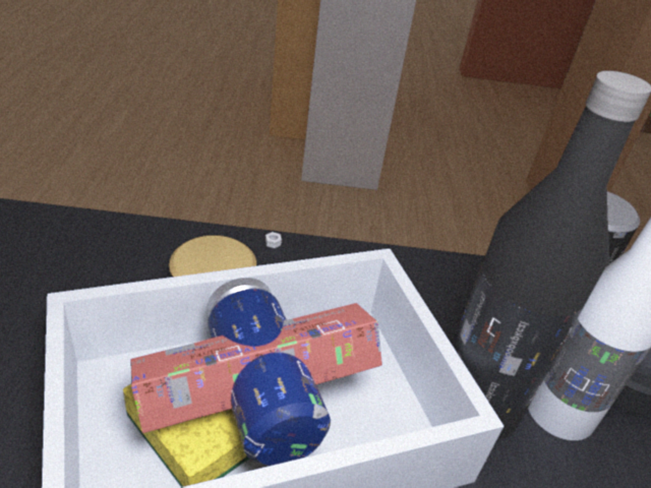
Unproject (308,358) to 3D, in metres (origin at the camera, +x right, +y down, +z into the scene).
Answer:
(-0.012, 0.084, 0.428)

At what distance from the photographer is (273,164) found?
91.09 inches

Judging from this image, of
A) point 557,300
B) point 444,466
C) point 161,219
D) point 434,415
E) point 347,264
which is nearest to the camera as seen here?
point 557,300

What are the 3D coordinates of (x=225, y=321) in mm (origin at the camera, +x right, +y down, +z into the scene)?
(-77, 60, 452)

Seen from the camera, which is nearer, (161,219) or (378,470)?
(378,470)

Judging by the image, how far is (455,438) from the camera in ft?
1.325

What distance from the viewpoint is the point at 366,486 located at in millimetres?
406

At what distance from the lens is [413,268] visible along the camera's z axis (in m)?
0.658

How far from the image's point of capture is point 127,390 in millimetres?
446

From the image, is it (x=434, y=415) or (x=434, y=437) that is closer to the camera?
(x=434, y=437)

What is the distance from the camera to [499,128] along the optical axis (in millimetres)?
2798

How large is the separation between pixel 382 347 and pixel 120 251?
0.968 ft

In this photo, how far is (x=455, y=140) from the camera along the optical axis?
8.687ft

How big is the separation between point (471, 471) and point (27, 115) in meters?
2.458

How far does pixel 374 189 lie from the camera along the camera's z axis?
2.250m

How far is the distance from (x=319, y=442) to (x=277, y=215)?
65.86 inches

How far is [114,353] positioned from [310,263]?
189 millimetres
